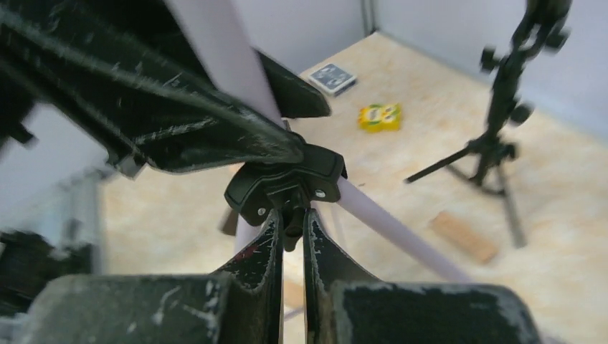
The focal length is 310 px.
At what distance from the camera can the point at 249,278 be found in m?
0.073

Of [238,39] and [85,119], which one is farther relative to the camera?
[85,119]

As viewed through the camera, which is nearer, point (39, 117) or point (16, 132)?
point (16, 132)

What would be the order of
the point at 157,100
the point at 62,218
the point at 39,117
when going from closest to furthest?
the point at 157,100
the point at 39,117
the point at 62,218

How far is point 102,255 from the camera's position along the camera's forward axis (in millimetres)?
524

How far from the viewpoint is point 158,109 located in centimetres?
12.5

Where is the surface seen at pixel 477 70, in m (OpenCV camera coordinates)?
(0.311, -0.186, 0.552)

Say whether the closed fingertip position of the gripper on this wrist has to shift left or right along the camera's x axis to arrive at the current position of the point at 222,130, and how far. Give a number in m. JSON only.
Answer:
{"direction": "left", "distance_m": 0.028}

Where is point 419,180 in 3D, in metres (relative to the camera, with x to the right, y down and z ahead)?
(0.166, 0.010, 0.446)

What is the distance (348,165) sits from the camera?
0.501 m

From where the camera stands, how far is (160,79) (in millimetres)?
112

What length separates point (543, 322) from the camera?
306mm

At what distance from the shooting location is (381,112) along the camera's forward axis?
52.9 cm

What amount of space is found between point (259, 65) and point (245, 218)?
0.072m

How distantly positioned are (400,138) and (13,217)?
2.617 ft

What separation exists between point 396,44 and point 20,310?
0.769 m

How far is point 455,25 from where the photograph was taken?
1.797 feet

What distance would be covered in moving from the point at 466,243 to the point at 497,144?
11.8 cm

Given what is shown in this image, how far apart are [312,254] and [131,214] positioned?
22.61 inches

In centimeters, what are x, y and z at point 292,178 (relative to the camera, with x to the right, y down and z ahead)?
(-0.6, 0.2, 14.3)

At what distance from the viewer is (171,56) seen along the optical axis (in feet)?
0.440

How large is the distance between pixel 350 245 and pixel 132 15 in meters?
0.356

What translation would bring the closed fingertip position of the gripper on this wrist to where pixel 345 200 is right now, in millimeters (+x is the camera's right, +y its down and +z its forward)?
(25, -8, 5)

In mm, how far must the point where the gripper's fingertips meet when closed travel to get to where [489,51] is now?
253

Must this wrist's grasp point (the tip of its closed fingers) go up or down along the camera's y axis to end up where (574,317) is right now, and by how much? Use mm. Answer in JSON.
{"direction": "down", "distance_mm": 121}

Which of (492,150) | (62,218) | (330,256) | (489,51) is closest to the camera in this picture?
(330,256)

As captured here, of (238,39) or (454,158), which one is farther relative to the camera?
(454,158)
